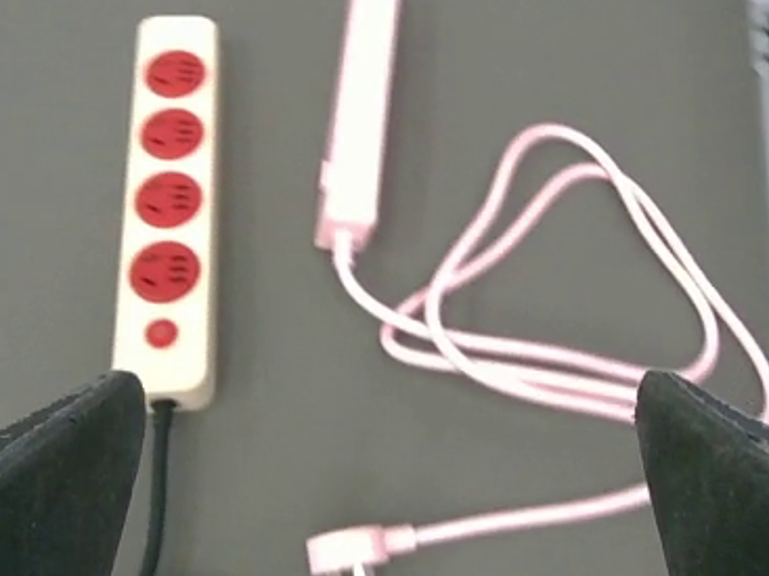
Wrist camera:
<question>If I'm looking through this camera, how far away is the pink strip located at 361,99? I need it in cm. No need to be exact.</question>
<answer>Roughly 48cm.</answer>
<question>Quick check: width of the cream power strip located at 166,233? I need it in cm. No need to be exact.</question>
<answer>Probably around 5cm.</answer>
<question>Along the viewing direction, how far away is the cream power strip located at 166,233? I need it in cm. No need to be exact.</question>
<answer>44cm from the camera.</answer>
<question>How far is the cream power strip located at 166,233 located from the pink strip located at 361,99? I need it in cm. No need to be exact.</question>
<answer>My estimate is 13cm.</answer>
